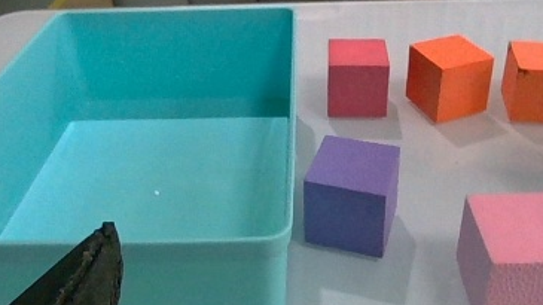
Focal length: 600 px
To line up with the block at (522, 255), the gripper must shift right.
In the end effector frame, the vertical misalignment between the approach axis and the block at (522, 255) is 19 centimetres down.
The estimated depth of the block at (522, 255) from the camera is 35 centimetres.
